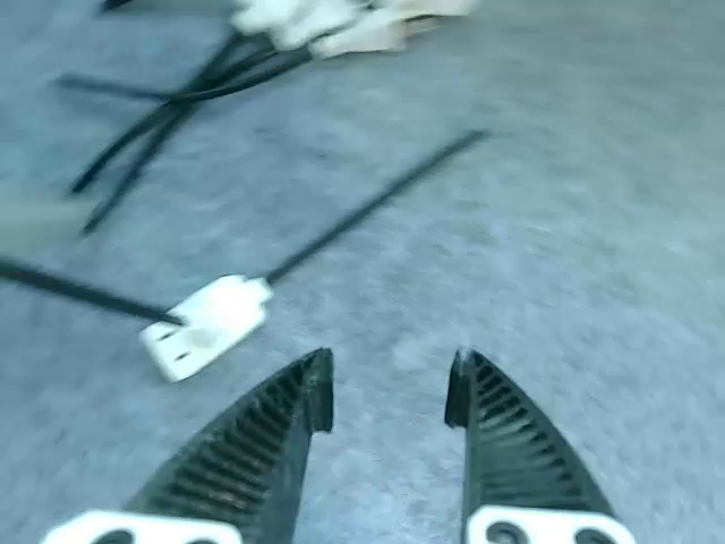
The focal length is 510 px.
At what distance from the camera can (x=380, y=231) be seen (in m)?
0.258

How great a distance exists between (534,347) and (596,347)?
32mm

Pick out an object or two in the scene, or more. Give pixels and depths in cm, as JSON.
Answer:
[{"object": "white outlet socket", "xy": [210, 325], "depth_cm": 24.4}]

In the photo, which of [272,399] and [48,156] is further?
[48,156]

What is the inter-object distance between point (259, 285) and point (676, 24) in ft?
0.826

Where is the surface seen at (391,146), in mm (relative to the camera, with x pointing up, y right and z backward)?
(64, 8, -258)

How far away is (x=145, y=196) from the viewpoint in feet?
0.836

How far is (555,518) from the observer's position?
2.93 inches

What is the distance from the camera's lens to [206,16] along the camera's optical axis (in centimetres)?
25.3

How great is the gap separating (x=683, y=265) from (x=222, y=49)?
0.842ft

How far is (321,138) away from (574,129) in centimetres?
12.9

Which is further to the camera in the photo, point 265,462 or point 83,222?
point 83,222

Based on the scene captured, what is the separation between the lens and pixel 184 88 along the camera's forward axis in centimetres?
25.0

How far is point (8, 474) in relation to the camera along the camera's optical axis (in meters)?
0.253

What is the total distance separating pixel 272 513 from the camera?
8.3 centimetres

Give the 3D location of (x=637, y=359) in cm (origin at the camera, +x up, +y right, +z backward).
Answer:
(-4.4, 13.4, -26.2)

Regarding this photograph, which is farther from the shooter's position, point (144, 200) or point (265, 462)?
point (144, 200)

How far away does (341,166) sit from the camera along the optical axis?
0.844 feet
